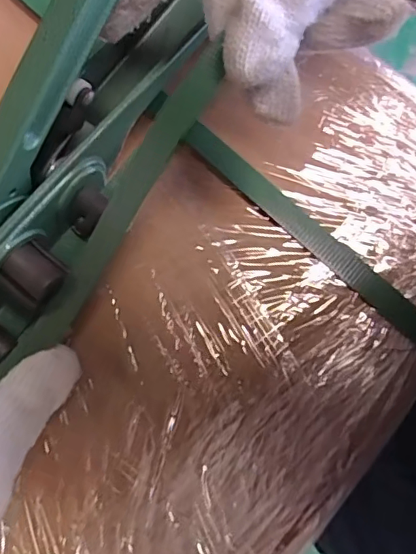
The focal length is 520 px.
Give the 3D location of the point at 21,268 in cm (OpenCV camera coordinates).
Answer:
(-9.0, -0.4, 24.7)

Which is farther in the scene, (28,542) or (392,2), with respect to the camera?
(28,542)

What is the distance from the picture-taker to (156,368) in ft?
0.93

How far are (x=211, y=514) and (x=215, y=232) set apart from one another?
0.14 meters

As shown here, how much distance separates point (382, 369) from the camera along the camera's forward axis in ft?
0.93

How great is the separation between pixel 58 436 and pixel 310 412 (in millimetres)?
128

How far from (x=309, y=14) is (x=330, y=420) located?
0.628 feet

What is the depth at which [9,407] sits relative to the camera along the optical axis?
0.762ft

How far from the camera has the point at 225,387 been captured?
0.28m

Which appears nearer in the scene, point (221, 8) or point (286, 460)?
point (221, 8)

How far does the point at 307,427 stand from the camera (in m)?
0.28

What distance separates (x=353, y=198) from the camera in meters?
0.31

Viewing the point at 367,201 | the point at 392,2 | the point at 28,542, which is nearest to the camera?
the point at 392,2

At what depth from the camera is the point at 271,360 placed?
28.5 cm

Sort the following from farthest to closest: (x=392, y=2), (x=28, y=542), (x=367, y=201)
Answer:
(x=367, y=201) > (x=28, y=542) > (x=392, y=2)

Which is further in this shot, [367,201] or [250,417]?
[367,201]

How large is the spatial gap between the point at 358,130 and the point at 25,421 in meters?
0.24

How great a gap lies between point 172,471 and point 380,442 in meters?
0.10

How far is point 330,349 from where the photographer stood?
0.941 ft

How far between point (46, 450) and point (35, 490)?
0.02 m

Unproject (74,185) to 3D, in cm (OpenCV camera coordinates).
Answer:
(-6.8, -4.6, 25.5)

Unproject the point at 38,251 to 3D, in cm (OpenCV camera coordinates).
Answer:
(-8.4, -1.3, 25.2)

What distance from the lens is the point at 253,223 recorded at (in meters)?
0.30
